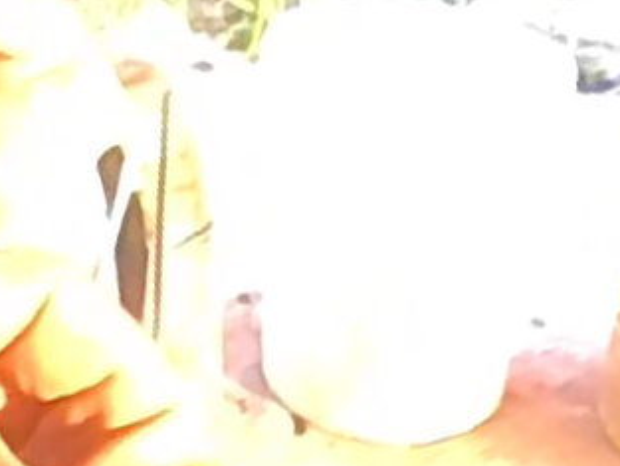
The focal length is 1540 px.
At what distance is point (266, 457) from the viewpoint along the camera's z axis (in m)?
1.523

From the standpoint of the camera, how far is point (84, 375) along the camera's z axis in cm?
29.6

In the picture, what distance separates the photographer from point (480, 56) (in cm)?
254.9

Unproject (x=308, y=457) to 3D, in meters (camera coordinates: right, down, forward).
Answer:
(-0.002, 0.224, 1.533)

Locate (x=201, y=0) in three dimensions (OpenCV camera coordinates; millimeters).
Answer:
(-186, -395, 2689)

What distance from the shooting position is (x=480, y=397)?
5.597ft

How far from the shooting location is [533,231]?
1975 mm

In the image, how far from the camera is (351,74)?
8.002 feet

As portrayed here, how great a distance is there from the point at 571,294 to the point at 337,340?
0.957 feet

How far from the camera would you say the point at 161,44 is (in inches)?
98.20

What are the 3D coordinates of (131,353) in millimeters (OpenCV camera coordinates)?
(-34, 23, 297)

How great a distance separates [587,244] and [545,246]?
0.171ft

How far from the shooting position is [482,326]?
1.823 metres

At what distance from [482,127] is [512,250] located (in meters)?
0.384

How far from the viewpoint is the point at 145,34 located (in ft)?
8.220
